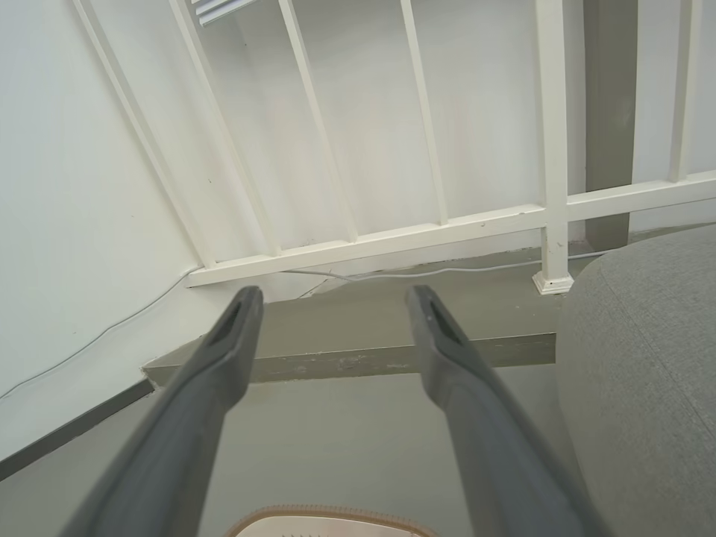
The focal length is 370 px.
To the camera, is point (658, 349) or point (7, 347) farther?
point (7, 347)

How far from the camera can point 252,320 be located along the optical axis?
0.310 feet

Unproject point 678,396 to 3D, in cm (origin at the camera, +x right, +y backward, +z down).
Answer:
(22.4, -26.6, 9.0)

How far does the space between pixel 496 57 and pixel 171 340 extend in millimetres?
1042

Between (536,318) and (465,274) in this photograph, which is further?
(465,274)

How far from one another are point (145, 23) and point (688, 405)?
3.352 feet

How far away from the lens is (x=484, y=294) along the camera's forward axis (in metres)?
0.822

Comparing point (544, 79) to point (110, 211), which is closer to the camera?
point (544, 79)

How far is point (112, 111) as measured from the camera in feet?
2.373

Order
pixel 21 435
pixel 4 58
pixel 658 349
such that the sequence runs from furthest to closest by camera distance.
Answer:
1. pixel 21 435
2. pixel 4 58
3. pixel 658 349

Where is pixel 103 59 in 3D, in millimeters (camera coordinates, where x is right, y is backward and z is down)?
(-504, -658, -417)

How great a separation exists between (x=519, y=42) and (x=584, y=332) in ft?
2.255

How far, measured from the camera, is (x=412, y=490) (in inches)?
22.01

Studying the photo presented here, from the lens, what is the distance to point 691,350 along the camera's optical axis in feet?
0.920

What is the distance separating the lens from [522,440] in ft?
0.217

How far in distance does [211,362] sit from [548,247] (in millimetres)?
777

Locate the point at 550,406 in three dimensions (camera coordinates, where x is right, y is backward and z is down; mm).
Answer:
(318, -628, 230)

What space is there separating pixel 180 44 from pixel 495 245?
891 mm

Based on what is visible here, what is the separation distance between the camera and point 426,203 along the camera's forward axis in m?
0.986

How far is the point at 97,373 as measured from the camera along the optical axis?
0.836m

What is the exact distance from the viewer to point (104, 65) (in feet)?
2.179

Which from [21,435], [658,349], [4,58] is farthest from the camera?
[21,435]

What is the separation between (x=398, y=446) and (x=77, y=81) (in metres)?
0.943
